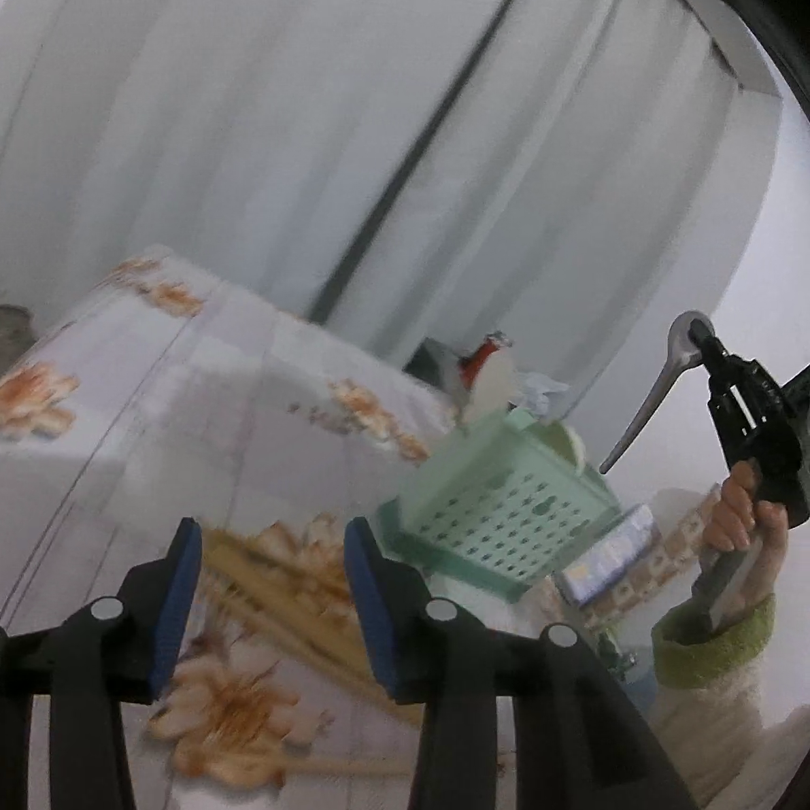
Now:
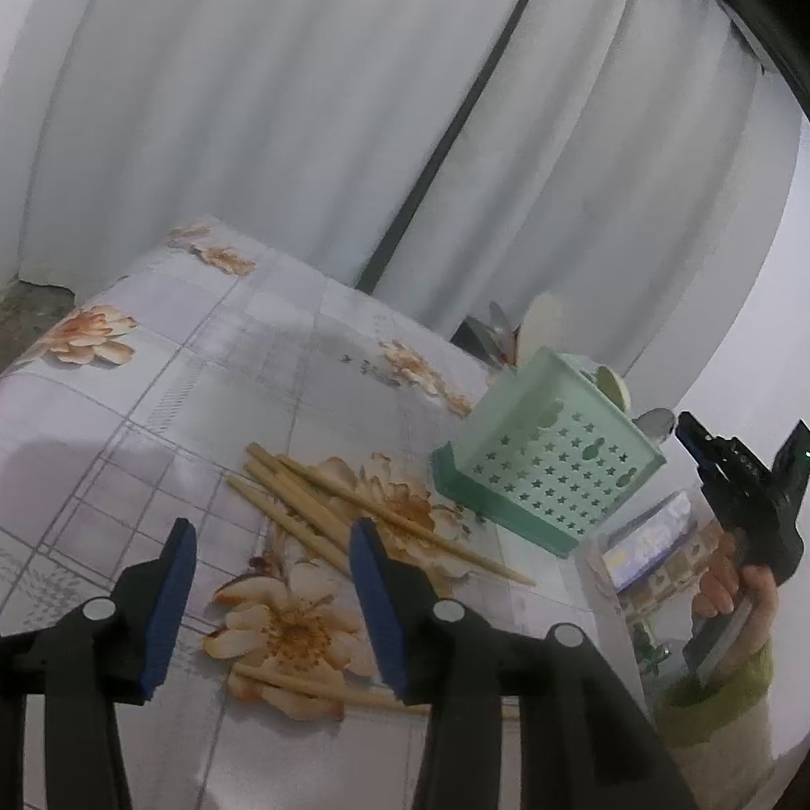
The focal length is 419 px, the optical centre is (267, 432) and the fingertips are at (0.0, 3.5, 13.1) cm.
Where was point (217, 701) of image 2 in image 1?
[164, 775]
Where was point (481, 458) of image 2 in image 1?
[428, 517]
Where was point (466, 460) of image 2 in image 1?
[412, 520]
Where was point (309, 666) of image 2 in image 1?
[249, 739]
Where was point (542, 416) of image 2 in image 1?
[491, 479]
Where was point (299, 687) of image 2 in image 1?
[241, 759]
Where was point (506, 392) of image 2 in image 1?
[455, 453]
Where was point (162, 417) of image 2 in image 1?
[102, 494]
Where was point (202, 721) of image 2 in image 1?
[152, 794]
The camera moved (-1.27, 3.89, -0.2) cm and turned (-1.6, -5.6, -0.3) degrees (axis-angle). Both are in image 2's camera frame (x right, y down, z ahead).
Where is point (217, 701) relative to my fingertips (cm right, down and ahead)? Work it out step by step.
Match in image 1: (164, 775)
Lens distortion: too large to triangulate
Depth by eye ~ 14.7 cm
Right of the camera ~ -2.1 cm
Down from the camera ~ 11.1 cm
Offset = (right, down, depth) - fingertips = (-2.1, 11.1, 14.7) - (0.0, 3.5, 13.1) = (-2.1, 7.6, 1.6) cm
Is that point where the fingertips would close? no
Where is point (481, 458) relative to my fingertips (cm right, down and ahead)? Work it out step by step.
Match in image 1: (428, 517)
Lens distortion: too large to triangulate
Depth by eye ~ 29.4 cm
Right of the camera ~ 16.5 cm
Down from the camera ~ 1.9 cm
Offset = (right, down, depth) - fingertips = (16.5, 1.9, 29.4) - (0.0, 3.5, 13.1) = (16.5, -1.6, 16.3) cm
Is that point where the fingertips would close? no
